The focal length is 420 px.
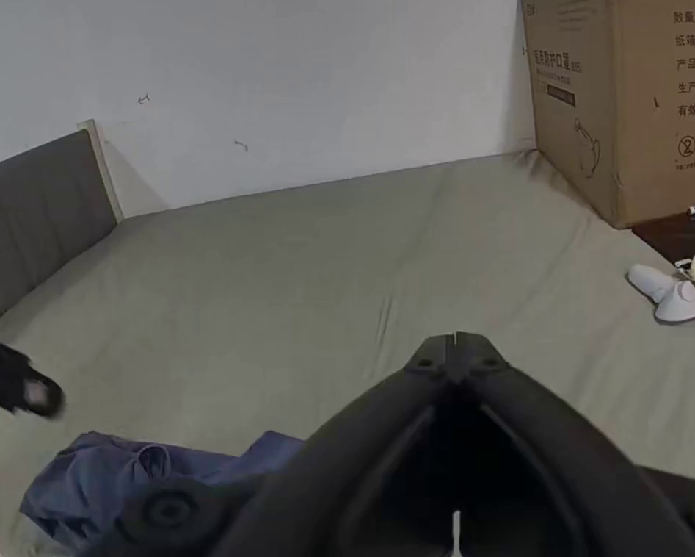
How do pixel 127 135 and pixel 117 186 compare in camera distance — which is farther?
pixel 117 186

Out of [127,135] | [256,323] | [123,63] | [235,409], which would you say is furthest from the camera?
[127,135]

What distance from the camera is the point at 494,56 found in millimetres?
1031

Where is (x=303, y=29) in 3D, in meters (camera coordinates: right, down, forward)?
(-0.162, -0.708, 1.076)

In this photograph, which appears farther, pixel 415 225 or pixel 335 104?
pixel 335 104

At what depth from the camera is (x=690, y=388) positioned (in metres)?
0.337

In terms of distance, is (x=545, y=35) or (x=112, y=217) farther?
(x=112, y=217)

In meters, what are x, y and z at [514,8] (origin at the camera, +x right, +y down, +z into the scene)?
(0.458, -0.765, 0.942)

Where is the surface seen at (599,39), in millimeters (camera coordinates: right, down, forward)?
(410, -386, 517)

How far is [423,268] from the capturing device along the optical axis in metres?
0.707

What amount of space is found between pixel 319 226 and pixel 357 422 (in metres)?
0.906

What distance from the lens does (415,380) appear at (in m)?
0.097

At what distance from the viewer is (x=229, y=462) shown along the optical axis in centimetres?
43.7

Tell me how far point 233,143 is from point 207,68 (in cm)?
25.6

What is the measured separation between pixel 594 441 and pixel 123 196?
169.7 centimetres

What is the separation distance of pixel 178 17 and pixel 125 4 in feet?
0.780

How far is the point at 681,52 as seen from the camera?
1.470 ft

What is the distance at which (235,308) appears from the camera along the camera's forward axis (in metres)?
0.740

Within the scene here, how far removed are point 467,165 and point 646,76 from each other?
2.158 feet

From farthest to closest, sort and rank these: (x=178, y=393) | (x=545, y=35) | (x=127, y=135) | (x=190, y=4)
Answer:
(x=127, y=135), (x=190, y=4), (x=545, y=35), (x=178, y=393)

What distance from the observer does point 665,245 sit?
1.796ft

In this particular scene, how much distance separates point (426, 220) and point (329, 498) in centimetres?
84.1

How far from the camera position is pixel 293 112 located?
47.73 inches
